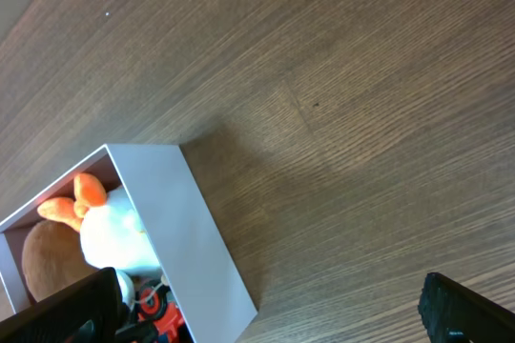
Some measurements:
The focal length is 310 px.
Query: Camera-to-brown plush near (54, 266) range?
Result: 11.4 inches
Query: How far sideways must you move the gripper to be aligned with the brown plush near (54, 266)?
Result: left 8.2 inches
